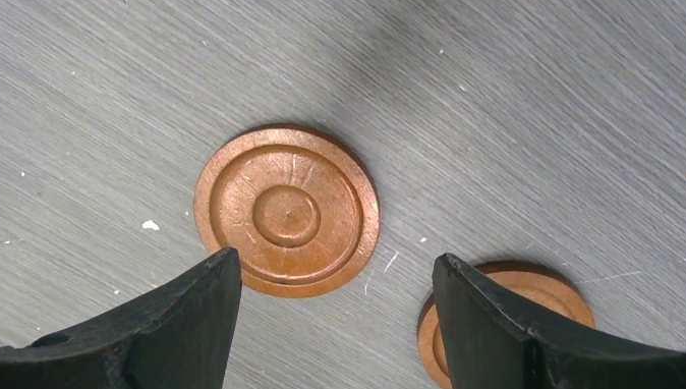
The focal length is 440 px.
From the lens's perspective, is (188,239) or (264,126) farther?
(188,239)

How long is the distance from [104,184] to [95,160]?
16mm

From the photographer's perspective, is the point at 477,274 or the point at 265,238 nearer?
the point at 477,274

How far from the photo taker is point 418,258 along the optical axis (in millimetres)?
271

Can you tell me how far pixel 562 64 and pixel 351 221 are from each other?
137mm

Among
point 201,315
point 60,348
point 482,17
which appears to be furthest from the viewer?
point 482,17

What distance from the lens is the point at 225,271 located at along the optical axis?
130mm

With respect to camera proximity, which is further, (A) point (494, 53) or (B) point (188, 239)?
(B) point (188, 239)

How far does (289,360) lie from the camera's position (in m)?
0.31

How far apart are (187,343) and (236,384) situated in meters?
0.26

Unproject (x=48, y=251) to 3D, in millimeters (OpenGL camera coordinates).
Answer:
(-198, -38, -293)

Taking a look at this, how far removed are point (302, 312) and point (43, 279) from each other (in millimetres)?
183

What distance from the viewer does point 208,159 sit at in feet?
0.84

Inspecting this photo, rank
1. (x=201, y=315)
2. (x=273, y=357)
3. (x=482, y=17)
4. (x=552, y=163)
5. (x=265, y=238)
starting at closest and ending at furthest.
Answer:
(x=201, y=315), (x=482, y=17), (x=552, y=163), (x=265, y=238), (x=273, y=357)

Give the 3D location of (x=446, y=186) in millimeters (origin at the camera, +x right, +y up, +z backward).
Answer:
(59, 4, -252)

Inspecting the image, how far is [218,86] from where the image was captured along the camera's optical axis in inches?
9.45

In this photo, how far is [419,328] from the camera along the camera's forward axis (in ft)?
0.92

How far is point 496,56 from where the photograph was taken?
22.3cm

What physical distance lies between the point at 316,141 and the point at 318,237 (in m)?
0.06

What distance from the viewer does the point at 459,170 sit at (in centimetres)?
24.7

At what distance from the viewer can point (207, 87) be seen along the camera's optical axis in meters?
0.24

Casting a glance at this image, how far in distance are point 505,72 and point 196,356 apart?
19.7 centimetres

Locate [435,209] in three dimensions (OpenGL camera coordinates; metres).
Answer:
(0.054, -0.009, -0.258)
